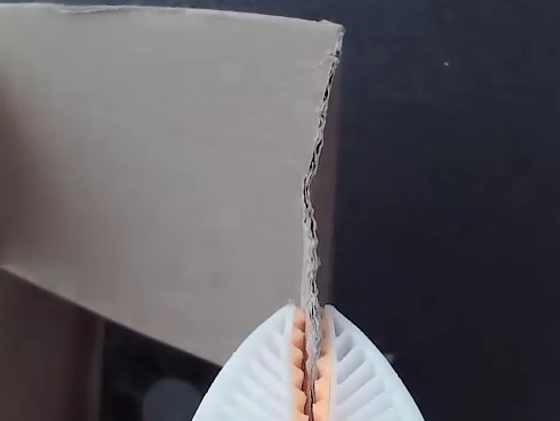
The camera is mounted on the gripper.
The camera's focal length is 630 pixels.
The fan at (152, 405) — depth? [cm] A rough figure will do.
around 32 cm
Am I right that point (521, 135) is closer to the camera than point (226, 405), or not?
no
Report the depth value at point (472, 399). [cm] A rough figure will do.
around 27 cm
